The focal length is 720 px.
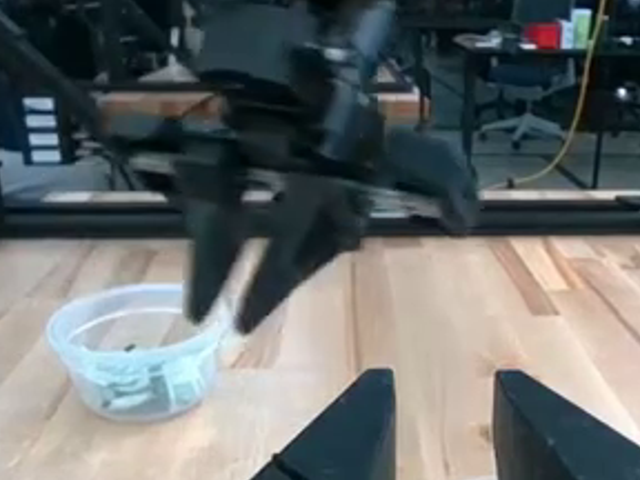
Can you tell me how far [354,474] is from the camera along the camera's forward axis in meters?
0.07

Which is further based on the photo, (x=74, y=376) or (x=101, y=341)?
(x=101, y=341)

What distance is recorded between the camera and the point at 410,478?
1.222 ft

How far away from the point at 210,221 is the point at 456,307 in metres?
0.29

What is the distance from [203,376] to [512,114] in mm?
3926

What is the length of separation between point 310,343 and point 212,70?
0.877ft

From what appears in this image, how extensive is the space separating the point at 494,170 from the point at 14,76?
2981mm

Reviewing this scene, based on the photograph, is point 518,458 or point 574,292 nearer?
point 518,458

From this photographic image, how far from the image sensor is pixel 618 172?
3.64 m

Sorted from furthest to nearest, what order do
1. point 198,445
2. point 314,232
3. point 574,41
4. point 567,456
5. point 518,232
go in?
point 574,41 → point 518,232 → point 198,445 → point 314,232 → point 567,456

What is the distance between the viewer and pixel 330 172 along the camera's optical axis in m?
0.33

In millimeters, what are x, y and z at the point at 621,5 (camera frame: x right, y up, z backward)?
(1503, 1169, -3552)

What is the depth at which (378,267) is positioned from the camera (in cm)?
66.5

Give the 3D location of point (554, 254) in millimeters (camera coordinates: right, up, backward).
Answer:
(230, -14, -694)

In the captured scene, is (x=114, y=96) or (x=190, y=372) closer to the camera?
(x=190, y=372)

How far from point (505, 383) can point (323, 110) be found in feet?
0.79

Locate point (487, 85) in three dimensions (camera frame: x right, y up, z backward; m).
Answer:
(0.876, 0.799, -3.755)

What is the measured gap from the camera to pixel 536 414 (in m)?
0.09

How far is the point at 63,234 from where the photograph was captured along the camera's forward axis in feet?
2.54

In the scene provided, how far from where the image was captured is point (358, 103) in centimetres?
33.6

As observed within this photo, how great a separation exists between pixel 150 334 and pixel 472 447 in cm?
24.1

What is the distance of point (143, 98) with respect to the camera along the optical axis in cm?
176.6

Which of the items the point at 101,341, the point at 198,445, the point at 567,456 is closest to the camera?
the point at 567,456
